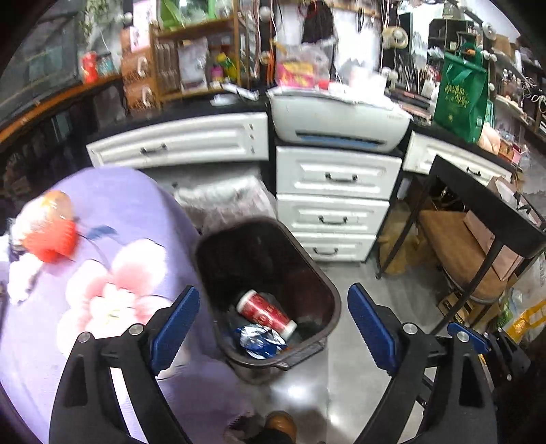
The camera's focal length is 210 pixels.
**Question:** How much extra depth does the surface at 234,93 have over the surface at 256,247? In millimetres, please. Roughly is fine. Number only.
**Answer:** 76

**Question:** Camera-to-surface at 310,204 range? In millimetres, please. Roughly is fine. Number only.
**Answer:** 724

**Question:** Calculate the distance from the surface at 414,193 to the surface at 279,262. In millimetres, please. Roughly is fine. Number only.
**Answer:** 821

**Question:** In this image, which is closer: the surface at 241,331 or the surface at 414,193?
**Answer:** surface at 241,331

